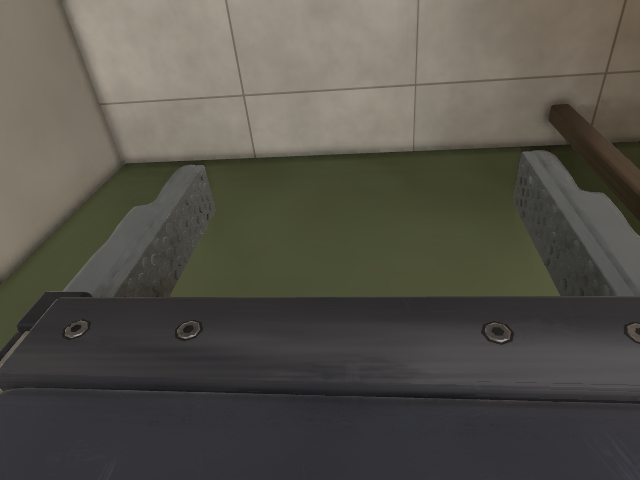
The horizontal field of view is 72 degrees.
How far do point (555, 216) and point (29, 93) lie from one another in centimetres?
129.7

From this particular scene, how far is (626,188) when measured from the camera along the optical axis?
2.868ft

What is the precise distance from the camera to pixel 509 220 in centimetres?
101.4

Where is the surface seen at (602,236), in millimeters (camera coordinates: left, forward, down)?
(-68, 106, -1)

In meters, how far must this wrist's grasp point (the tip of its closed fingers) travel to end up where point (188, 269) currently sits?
0.87

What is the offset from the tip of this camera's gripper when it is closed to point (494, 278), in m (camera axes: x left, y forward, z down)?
(-0.325, 0.697, 0.096)

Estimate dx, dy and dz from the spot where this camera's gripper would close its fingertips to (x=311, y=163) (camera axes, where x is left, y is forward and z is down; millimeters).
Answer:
(40, 1195, -214)

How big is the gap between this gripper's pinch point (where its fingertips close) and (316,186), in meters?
1.08

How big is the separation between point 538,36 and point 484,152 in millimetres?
325

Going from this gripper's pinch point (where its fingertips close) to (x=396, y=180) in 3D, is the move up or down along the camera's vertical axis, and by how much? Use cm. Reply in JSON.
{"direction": "up", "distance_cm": 14.3}

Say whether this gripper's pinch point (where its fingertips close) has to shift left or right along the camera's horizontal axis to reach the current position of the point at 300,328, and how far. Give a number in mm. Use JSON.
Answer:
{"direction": "left", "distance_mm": 17}

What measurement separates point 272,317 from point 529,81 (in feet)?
4.45

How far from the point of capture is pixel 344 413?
0.06 m

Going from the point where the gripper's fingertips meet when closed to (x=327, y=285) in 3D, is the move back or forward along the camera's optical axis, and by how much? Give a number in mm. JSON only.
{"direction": "forward", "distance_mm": 724}

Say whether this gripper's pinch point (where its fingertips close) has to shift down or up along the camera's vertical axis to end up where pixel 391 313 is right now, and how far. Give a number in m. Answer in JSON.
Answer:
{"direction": "down", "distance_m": 0.033}

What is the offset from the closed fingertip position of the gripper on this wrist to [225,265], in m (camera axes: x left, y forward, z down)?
(0.221, 0.808, 0.077)

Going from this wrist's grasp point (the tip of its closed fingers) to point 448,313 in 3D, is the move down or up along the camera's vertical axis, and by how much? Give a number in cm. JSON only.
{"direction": "down", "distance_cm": 3.3}

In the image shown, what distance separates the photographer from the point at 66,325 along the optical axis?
0.08 meters

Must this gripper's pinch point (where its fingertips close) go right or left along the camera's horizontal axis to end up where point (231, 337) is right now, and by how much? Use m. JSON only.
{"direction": "left", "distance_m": 0.028}

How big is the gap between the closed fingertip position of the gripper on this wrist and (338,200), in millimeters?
1000
